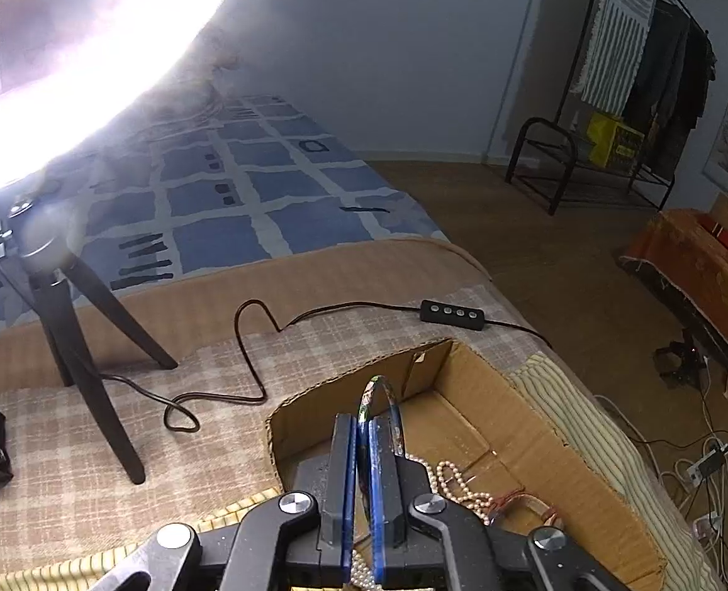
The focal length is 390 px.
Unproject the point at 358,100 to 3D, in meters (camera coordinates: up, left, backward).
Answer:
(0.821, 0.019, -1.481)

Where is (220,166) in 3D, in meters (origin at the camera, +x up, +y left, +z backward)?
(0.251, 0.272, -0.681)

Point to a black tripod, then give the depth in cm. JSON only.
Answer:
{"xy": [71, 337], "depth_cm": 18.3}

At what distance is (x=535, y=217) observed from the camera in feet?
5.002

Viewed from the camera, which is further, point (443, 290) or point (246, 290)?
point (443, 290)

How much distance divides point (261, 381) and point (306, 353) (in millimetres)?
51

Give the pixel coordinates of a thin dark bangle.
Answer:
[384, 400]

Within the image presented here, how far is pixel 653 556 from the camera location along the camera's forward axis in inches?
6.30

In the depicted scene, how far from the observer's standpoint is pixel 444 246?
0.532m

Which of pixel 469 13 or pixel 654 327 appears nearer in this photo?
pixel 654 327

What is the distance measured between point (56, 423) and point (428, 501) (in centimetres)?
32.0

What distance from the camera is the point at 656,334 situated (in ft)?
3.418

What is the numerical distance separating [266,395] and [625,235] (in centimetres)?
197.7

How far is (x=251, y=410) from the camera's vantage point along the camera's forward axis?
0.947ft

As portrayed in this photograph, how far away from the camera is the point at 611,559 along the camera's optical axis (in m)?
0.192

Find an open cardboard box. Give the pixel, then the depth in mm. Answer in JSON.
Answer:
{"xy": [525, 444], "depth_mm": 256}

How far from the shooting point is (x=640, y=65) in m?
1.351

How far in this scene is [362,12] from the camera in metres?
1.213

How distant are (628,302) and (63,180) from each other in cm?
167.6

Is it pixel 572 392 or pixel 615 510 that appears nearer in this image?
pixel 615 510
